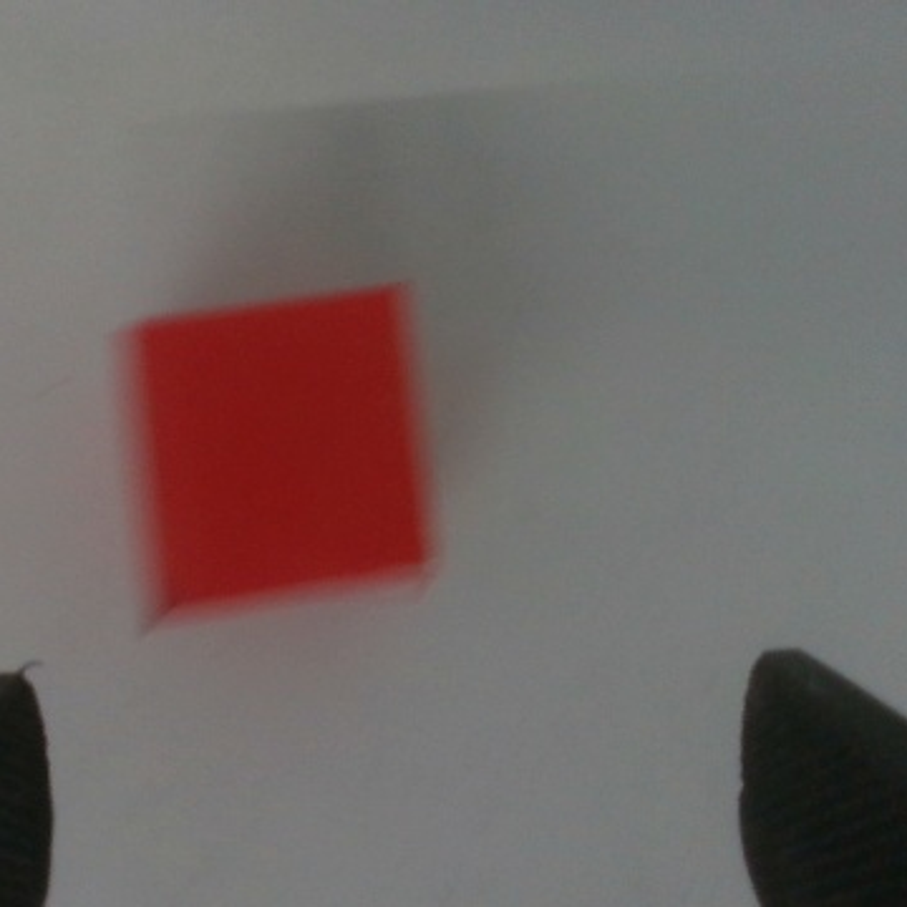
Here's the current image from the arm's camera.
How wide do my fingers need to spread to hold the red cube? (in centimetres)
Something like 4.8 cm.
